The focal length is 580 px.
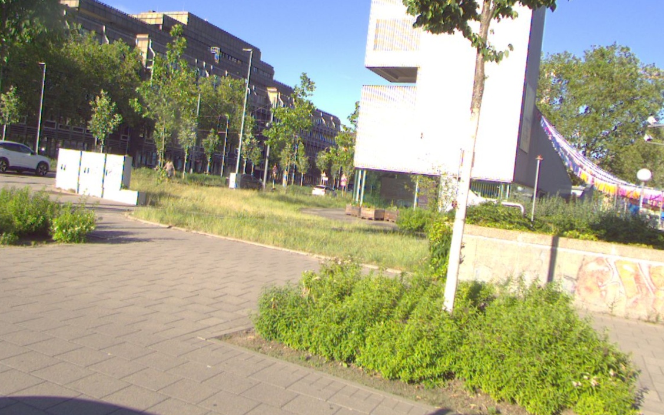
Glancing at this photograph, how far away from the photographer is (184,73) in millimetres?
25837

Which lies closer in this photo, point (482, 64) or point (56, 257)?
point (482, 64)

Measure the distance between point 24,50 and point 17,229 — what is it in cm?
290

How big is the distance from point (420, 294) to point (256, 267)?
3.02m

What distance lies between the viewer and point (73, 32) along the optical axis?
29.9ft

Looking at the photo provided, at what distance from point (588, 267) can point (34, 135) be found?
80.5 meters

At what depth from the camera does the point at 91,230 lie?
8.47 m

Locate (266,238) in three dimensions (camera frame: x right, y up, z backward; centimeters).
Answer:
(-127, -56, -1111)

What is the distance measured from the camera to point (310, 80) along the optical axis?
3801cm

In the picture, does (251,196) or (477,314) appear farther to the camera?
(251,196)

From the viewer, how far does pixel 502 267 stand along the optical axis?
886cm

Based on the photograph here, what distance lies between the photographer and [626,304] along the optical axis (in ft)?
26.7

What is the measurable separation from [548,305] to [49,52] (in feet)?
25.9

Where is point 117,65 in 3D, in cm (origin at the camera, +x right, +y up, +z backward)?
(-2942, 1881, -7752)

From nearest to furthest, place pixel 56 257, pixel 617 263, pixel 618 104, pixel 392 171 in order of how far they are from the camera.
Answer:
pixel 56 257, pixel 617 263, pixel 392 171, pixel 618 104

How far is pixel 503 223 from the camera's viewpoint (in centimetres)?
1038

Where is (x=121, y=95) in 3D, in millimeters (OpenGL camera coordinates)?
(-28394, 14581, -76314)

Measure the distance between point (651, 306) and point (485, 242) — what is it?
228cm

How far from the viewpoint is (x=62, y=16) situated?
346 inches

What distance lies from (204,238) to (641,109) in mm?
65294

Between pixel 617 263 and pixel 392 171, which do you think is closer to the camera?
pixel 617 263

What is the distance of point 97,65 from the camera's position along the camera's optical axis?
235 ft

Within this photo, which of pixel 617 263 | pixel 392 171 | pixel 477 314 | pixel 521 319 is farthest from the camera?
pixel 392 171
